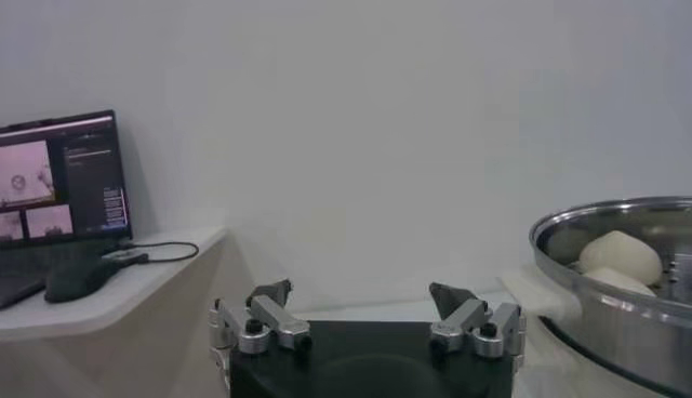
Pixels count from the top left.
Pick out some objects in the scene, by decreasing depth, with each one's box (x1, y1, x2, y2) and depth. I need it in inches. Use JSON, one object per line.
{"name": "black laptop", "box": [0, 110, 132, 308], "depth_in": 26.9}
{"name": "black computer mouse", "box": [44, 258, 137, 303], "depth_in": 17.9}
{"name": "white steamed bun", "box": [580, 230, 662, 286], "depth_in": 15.5}
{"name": "white steamed bun", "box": [584, 267, 655, 296], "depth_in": 13.2}
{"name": "metal steamer pot", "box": [530, 197, 692, 397], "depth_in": 10.1}

